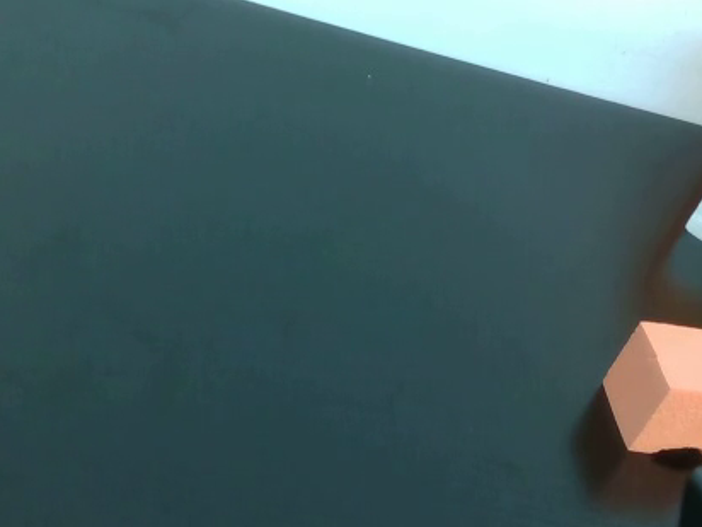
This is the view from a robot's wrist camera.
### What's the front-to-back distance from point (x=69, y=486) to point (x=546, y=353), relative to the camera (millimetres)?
116 mm.

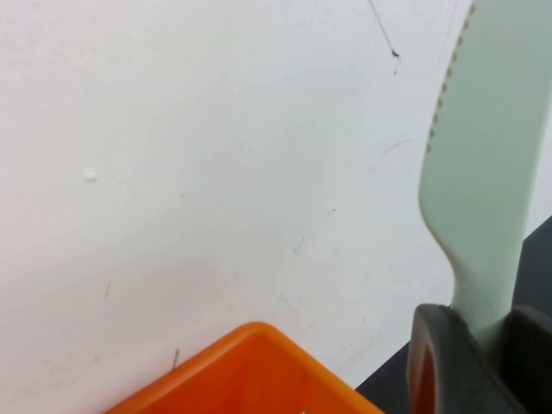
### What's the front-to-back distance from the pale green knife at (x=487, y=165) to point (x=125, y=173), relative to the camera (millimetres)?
45 mm.

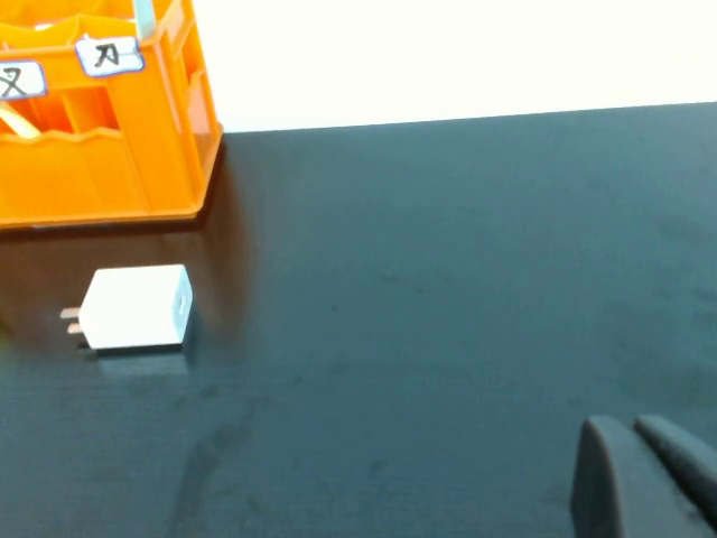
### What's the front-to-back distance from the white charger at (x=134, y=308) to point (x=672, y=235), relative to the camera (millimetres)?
73 mm.

